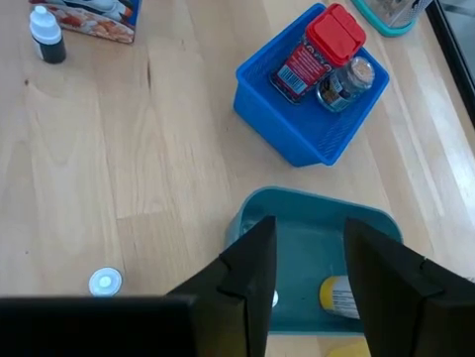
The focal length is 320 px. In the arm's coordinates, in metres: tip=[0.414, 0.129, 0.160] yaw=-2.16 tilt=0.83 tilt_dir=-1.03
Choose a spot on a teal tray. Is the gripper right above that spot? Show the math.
Teal tray: pixel (310, 238)
Where the gripper would land: (203, 272)
Offset right in the image: about 0.099 m
Offset up in the image: about 0.036 m
Image right, in the arm's axes = (cos(yaw), sin(yaw)) = (cos(-2.16), sin(-2.16)) = (-0.556, -0.831)
Image up, in the arm's axes = (-sin(yaw), cos(yaw)) = (0.831, -0.556)
Move = offset right * image right + offset up * image up = 0.099 * (-0.556, -0.831) + 0.036 * (0.831, -0.556) = (-0.025, -0.102) m
Goal = tip + move = (0.414, 0.129) + (-0.025, -0.102) = (0.389, 0.027) m
Length of the move = sqrt((-0.025)^2 + (-0.102)^2) = 0.105 m
Lined up (within 0.02 m)? 0.105 >= 0.02, so no
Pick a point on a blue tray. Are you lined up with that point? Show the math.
Blue tray: pixel (295, 140)
Where the gripper would land: (203, 272)
Offset right in the image: about 0.058 m
Offset up in the image: about 0.109 m
Image right, in the arm's axes = (cos(yaw), sin(yaw)) = (cos(-2.16), sin(-2.16)) = (-0.556, -0.831)
Image up, in the arm's axes = (-sin(yaw), cos(yaw)) = (0.831, -0.556)
Move = offset right * image right + offset up * image up = 0.058 * (-0.556, -0.831) + 0.109 * (0.831, -0.556) = (0.058, -0.109) m
Goal = tip + move = (0.414, 0.129) + (0.058, -0.109) = (0.472, 0.020) m
Length of the move = sqrt(0.058^2 + (-0.109)^2) = 0.123 m
Lined up (within 0.02 m)? 0.123 >= 0.02, so no
